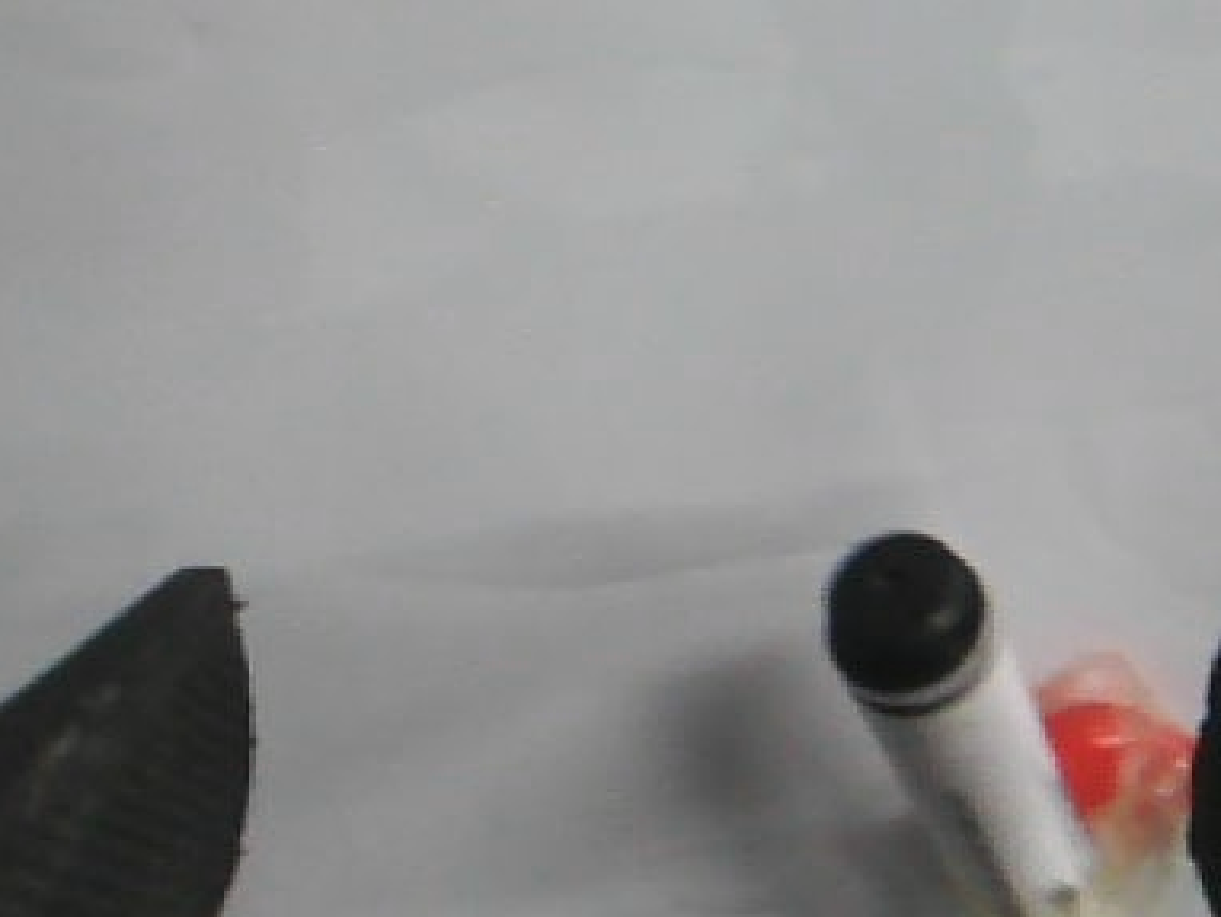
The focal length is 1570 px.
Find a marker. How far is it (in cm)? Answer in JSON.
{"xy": [915, 647], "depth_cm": 14.1}
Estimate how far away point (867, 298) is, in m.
0.163
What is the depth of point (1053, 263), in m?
0.169
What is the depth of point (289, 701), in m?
0.160
